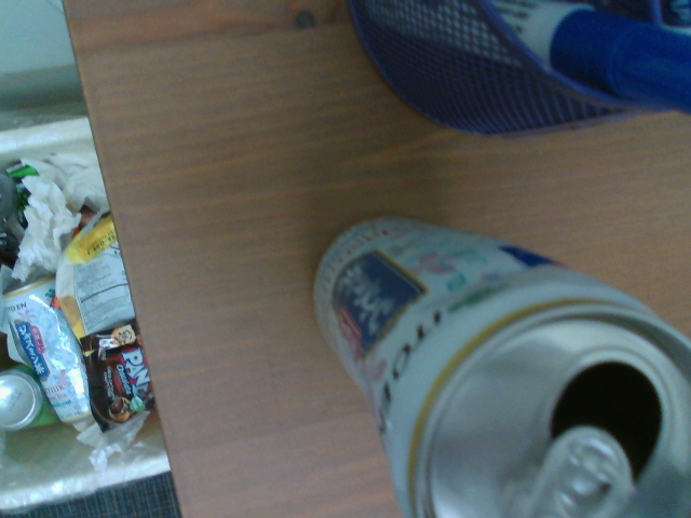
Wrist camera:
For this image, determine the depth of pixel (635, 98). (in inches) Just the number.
5.1
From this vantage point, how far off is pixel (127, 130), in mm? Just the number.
221
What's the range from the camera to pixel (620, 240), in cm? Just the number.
25.5
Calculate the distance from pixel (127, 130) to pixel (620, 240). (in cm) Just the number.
18.6
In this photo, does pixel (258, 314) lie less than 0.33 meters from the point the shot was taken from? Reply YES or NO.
YES
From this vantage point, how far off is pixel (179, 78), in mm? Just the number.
221
